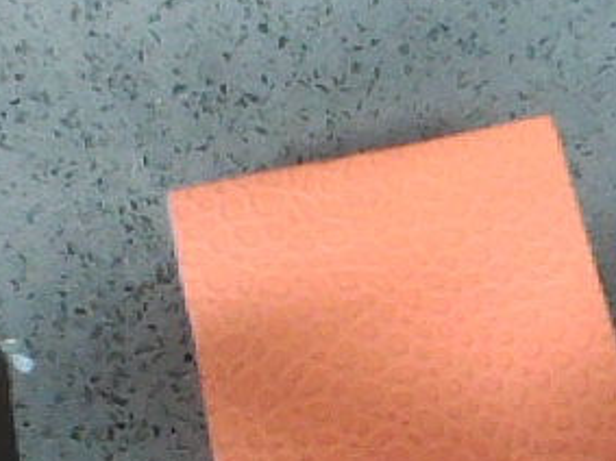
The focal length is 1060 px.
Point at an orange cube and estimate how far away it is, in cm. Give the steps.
Location: (421, 407)
Opposite edges: (207, 406), (603, 301)
Span in pixels = sqrt((603 - 207)**2 + (406 - 301)**2) = 410 px
True span ~ 5.8 cm
Distance = focal length * true span / span in pixels = 1060 * 5.8 / 410 = 15.0 cm
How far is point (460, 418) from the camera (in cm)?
14.8
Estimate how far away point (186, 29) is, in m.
0.23
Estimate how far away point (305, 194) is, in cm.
15.6
